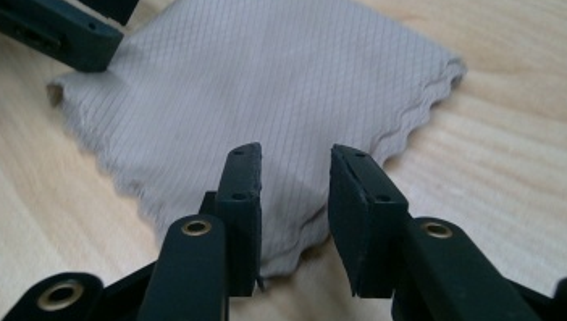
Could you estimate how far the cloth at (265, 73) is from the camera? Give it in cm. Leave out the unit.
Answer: 14.3
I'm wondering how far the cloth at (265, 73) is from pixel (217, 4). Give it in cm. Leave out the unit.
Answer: 4.9
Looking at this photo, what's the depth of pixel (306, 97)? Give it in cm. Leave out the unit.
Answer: 13.2
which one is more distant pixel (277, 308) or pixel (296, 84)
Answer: pixel (296, 84)
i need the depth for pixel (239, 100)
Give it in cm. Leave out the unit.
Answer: 13.4
